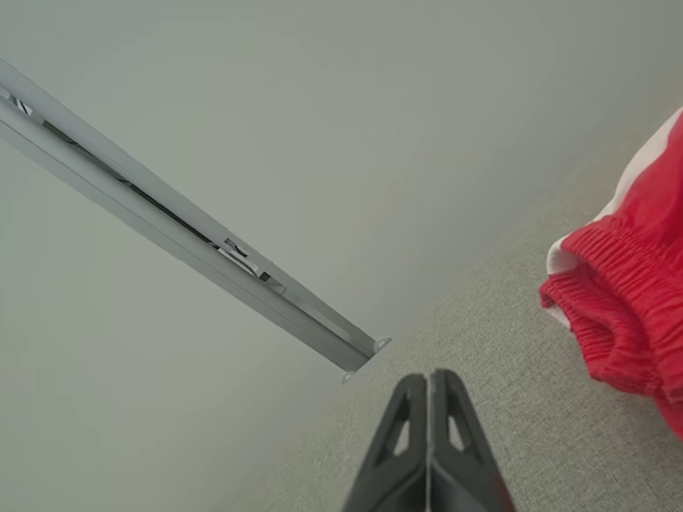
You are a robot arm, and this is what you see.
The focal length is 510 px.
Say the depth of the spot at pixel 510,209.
Somewhere near 68.9 centimeters.
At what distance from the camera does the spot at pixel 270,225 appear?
Approximately 71.9 centimeters.
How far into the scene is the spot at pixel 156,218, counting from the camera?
Roughly 71.9 centimeters.
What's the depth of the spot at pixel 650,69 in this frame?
I'd estimate 60.9 centimeters.
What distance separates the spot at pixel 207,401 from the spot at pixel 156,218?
About 29.5 centimeters, straight-line.
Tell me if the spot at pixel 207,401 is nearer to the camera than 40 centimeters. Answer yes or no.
No
